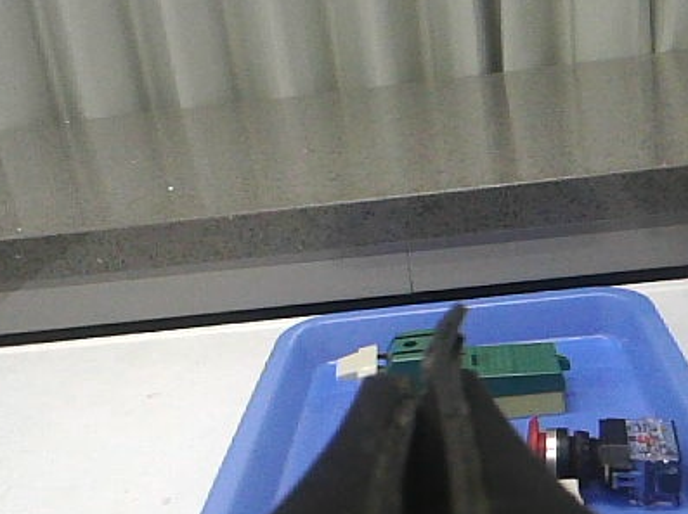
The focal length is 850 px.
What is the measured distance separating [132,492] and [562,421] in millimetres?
256

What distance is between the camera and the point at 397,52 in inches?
47.94

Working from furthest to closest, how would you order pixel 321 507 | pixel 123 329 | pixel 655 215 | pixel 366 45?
pixel 366 45 → pixel 123 329 → pixel 655 215 → pixel 321 507

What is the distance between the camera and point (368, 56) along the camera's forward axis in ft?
3.989

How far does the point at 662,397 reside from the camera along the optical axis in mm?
481

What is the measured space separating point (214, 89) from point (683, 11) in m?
0.679

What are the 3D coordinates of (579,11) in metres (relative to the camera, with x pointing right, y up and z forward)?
(0.326, 0.341, 1.147)

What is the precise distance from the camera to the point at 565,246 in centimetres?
67.5

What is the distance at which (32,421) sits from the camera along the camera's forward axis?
2.039 feet

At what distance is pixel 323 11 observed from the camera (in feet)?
4.041

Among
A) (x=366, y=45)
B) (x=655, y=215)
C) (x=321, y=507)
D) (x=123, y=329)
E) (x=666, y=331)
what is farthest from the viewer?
(x=366, y=45)

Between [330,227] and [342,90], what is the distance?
58.9 cm

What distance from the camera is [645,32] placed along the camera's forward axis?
1158mm

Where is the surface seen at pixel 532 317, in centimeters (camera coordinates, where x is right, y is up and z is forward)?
(13.6, -4.4, 60.4)

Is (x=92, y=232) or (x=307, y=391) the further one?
(x=92, y=232)

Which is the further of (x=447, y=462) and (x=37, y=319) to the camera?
(x=37, y=319)

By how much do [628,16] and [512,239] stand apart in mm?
626

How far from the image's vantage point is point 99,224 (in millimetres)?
728

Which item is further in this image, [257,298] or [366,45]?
[366,45]

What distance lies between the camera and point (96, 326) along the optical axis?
753 mm

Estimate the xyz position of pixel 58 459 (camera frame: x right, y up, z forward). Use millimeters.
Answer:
(-181, -129, 567)

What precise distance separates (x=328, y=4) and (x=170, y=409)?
78.3cm

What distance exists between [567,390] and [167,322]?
359mm
